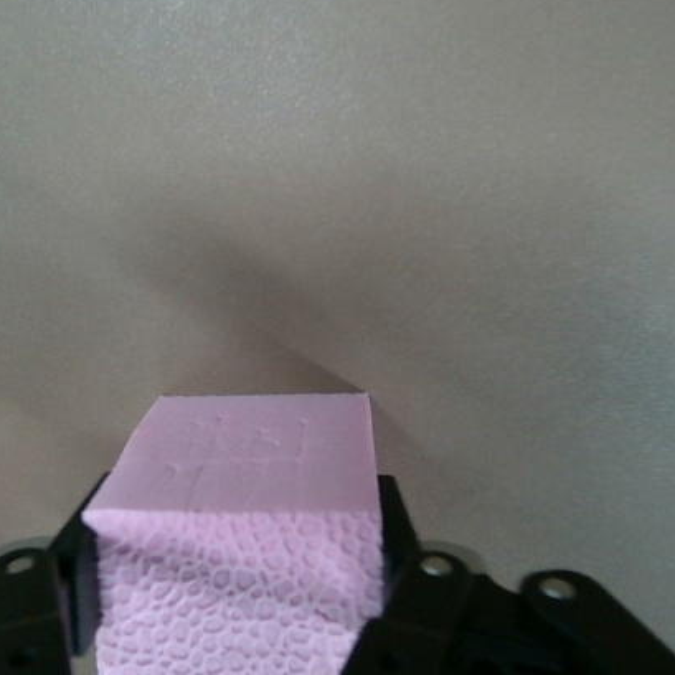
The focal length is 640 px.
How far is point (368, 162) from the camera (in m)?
0.167
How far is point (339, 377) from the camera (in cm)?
17.9
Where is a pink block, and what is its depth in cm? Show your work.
Location: (233, 517)
Edges: (100, 538), (380, 532)
Span in pixels = sqrt((380 - 100)^2 + (538 - 532)^2) = 280 px
True span: about 5.7 cm
Distance = focal length * true span / span in pixels = 640 * 5.7 / 280 = 13.0 cm
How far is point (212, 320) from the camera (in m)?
0.179
